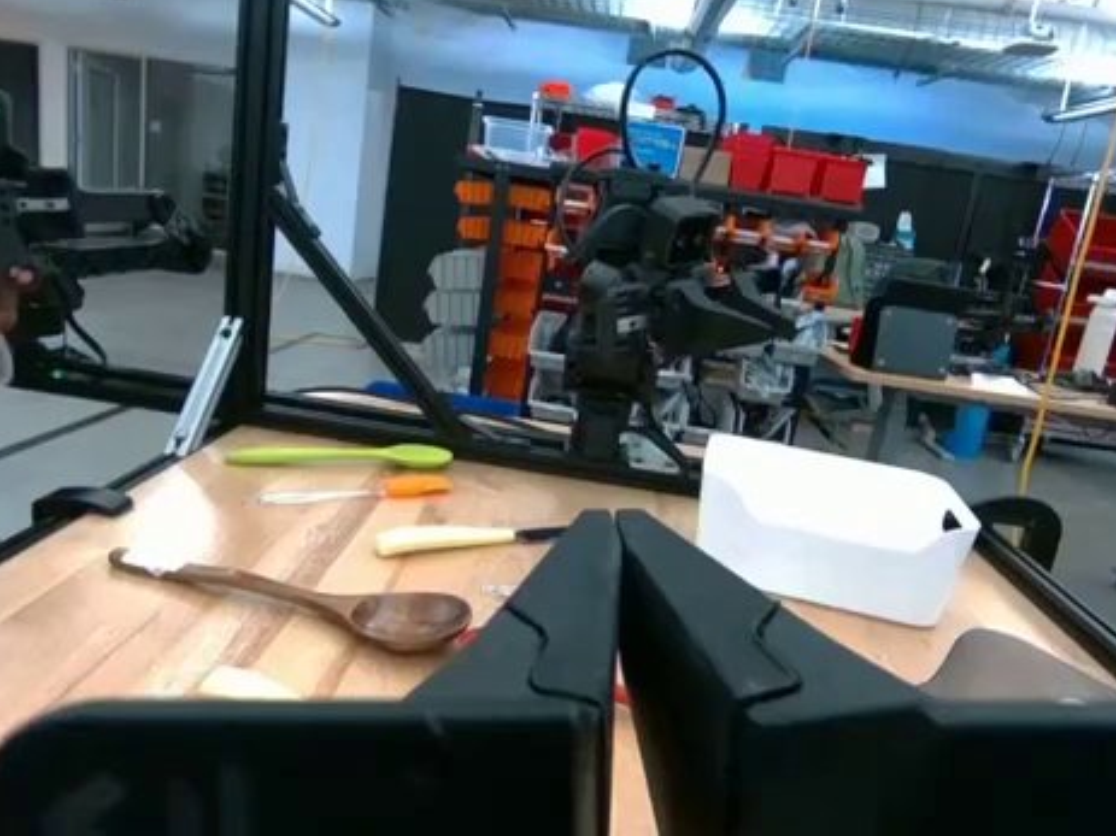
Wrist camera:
If this image were displayed mirrored, would the white bin @ x=801, y=497 show up on the right or left half?
Answer: left
Was the camera aimed too far left to have the white bin @ x=801, y=497 centred?
Answer: yes
